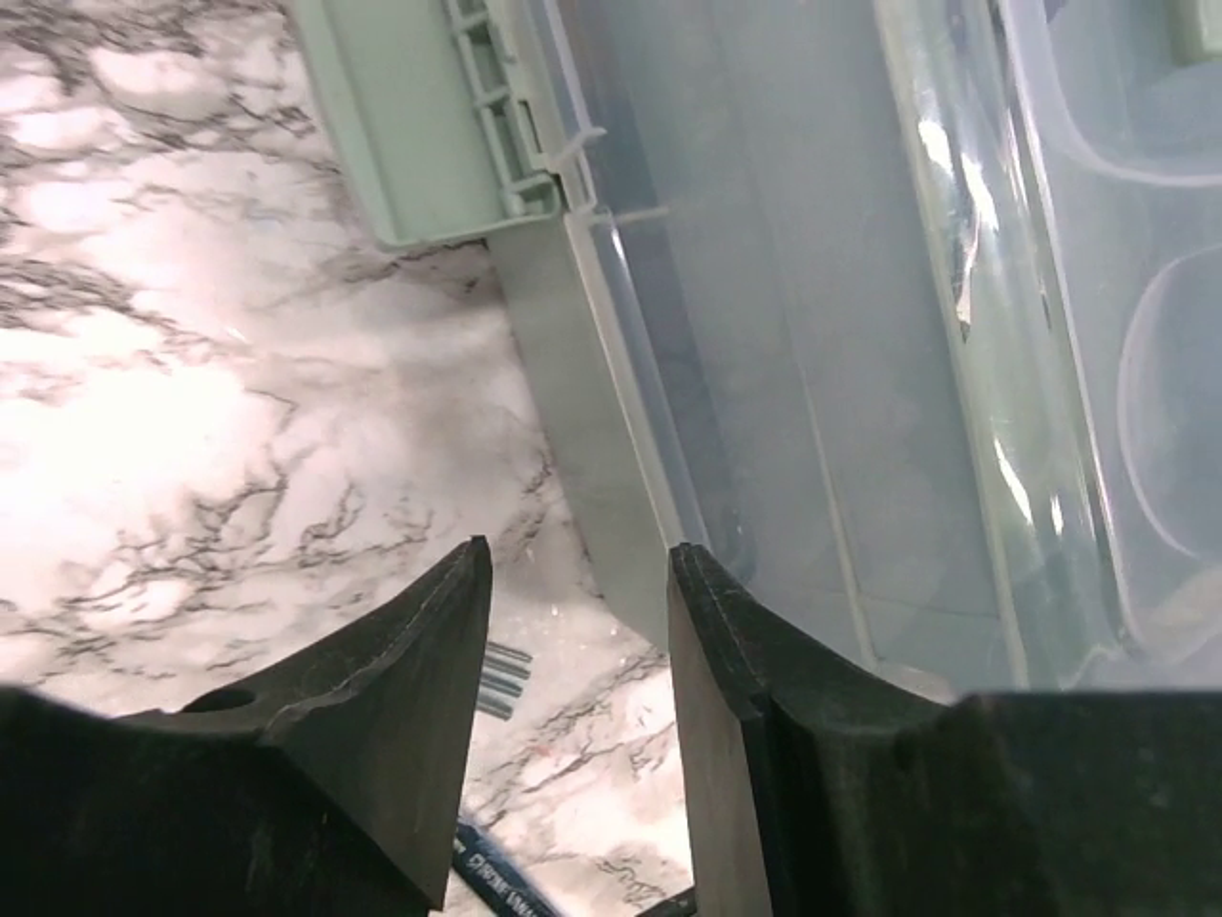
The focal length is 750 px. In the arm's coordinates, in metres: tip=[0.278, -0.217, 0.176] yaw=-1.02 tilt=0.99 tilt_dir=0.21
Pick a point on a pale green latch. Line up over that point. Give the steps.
Pale green latch: at (422, 94)
Spot straight below the gripper: (414, 529)
Offset right in the picture ≈ -0.019 m
Offset up in the picture ≈ 0.121 m
Picture right, in the arm's axes = (cos(yaw), sin(yaw)) = (cos(-1.02), sin(-1.02)) = (0.523, -0.852)
Picture up, in the arm's axes = (-sin(yaw), cos(yaw)) = (0.852, 0.523)
Move = offset right × picture right + offset up × picture up = -0.019 × (0.523, -0.852) + 0.121 × (0.852, 0.523) = (0.093, 0.079) m
Target = tip + move = (0.278, -0.217) + (0.093, 0.079) = (0.371, -0.138) m
Distance to move = √(0.093² + 0.079²) = 0.122 m
Lined up before the move (within 0.02 m)? 0.122 ≥ 0.02, so no
